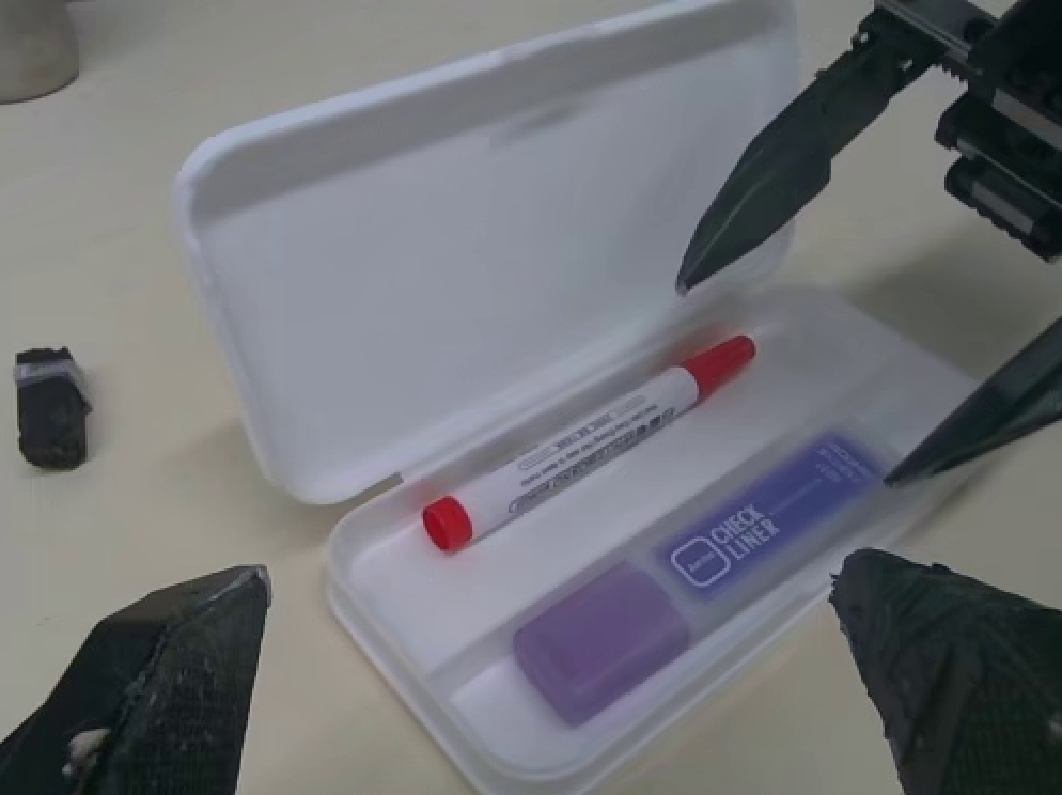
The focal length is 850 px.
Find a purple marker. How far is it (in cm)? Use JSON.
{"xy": [644, 610], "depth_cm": 19.7}
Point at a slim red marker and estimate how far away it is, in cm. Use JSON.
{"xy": [620, 426], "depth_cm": 24.3}
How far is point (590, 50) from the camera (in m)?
0.201
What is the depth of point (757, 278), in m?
0.278
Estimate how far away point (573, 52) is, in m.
0.198
